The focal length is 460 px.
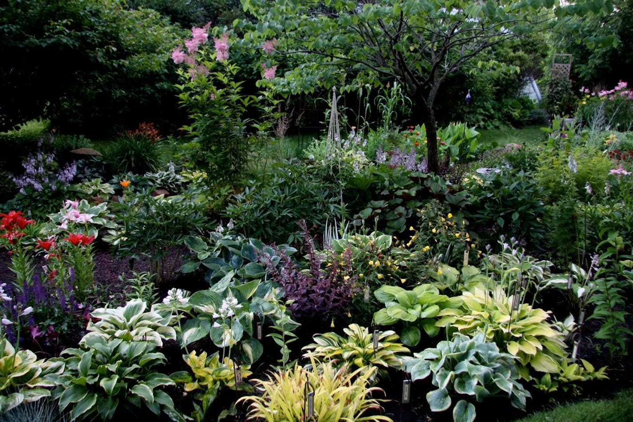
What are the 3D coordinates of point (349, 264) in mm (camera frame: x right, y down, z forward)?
(211, 348, 2959)

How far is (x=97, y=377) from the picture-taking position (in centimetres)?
210

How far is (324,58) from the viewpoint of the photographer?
4457mm

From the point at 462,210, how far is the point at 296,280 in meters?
1.85

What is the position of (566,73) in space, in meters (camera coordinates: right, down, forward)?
(7.23, -3.99, 13.23)

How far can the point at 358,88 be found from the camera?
6.78 m

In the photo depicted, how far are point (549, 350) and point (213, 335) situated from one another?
6.10 feet

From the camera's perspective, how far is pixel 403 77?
4.42 meters

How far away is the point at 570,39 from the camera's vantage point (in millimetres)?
14320

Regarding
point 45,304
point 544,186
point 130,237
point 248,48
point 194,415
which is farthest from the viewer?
point 544,186

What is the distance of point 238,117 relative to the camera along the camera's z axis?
4.84 metres

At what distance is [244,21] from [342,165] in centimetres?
169

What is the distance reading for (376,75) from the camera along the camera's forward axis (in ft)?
15.7

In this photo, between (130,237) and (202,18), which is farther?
(202,18)

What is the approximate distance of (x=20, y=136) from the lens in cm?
645

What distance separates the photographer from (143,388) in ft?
6.86

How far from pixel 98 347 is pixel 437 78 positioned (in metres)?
4.25

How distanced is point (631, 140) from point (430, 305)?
657 centimetres

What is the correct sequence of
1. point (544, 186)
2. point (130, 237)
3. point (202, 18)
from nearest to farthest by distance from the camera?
point (130, 237) < point (544, 186) < point (202, 18)

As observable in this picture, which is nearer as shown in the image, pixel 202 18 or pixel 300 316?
pixel 300 316

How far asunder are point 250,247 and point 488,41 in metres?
2.91

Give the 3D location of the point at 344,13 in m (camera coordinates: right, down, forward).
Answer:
(0.22, -1.50, 3.49)

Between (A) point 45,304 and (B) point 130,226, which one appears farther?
(B) point 130,226
